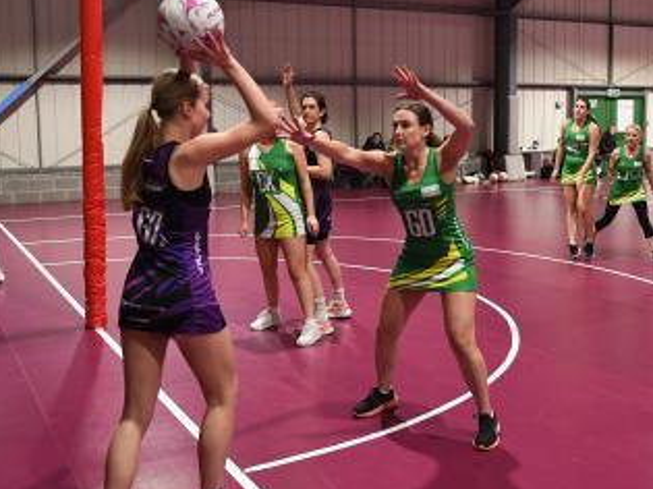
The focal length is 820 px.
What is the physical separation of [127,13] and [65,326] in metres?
13.7

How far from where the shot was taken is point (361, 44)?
2282 centimetres

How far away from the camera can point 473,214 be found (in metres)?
16.3

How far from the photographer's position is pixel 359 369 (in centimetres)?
650

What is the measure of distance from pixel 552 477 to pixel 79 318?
5.51 meters

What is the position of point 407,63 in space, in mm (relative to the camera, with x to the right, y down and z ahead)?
(2362, -5287, 23506)

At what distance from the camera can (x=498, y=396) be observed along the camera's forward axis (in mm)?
5775

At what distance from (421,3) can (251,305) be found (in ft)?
54.9

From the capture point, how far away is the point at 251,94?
11.0ft

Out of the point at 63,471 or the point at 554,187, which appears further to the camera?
the point at 554,187

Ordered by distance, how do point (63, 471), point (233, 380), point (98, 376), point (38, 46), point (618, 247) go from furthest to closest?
1. point (38, 46)
2. point (618, 247)
3. point (98, 376)
4. point (63, 471)
5. point (233, 380)

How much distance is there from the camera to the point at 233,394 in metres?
3.87

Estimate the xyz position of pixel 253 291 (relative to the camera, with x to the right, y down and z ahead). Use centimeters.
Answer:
(-82, 53, 955)

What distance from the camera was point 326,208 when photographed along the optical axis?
26.6 ft

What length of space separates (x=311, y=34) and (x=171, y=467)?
61.0 ft

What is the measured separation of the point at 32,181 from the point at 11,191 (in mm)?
496

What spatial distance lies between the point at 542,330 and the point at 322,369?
226 centimetres

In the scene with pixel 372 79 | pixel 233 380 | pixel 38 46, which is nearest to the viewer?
pixel 233 380

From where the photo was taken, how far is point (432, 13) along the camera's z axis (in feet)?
77.1

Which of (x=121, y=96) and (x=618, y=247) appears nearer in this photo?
(x=618, y=247)

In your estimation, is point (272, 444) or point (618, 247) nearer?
point (272, 444)

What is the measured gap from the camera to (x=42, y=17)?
1938 cm

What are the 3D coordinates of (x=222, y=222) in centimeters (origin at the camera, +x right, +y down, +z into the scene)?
(-196, -43, 1596)
